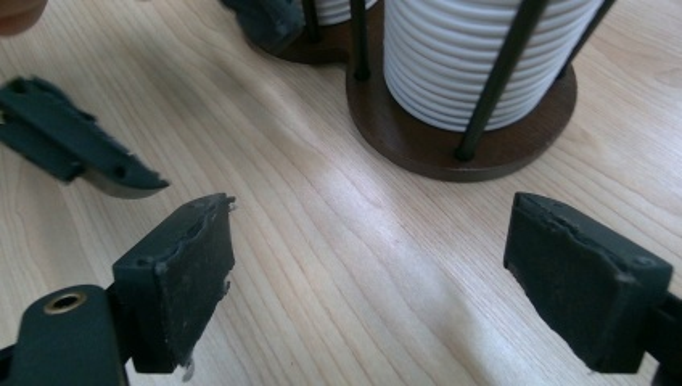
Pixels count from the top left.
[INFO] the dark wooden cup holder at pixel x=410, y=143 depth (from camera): 6.1 inches.
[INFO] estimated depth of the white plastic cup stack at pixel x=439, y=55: 4.9 inches.
